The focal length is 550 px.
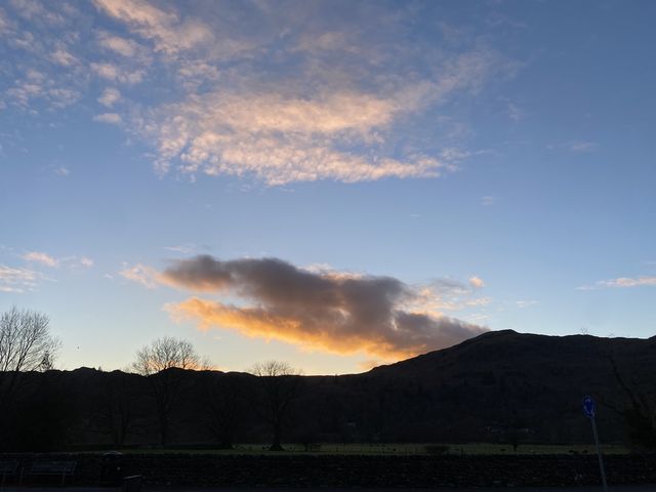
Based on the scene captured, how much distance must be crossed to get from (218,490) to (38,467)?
9806 millimetres

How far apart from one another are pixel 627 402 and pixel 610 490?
23744 mm

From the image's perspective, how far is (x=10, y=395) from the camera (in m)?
50.9

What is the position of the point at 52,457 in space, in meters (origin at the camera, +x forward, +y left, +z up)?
(27.80, 13.97, -10.75)

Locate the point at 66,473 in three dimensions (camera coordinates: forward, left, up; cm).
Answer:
(2683, 1283, -1113)

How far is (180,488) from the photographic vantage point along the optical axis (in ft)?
83.2

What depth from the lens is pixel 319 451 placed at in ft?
215

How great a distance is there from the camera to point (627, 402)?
45.0 m

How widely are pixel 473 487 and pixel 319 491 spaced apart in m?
7.44

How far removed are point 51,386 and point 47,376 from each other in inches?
224

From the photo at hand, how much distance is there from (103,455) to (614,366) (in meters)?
37.2

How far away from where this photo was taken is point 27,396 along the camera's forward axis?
51.1 meters

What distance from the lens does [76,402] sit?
60.0m

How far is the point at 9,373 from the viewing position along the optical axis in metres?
54.5

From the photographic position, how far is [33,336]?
56.4m

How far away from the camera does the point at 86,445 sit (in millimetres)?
68562

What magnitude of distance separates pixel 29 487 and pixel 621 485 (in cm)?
2846

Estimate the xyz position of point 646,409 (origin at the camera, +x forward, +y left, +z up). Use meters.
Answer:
(37.47, -21.78, -11.19)
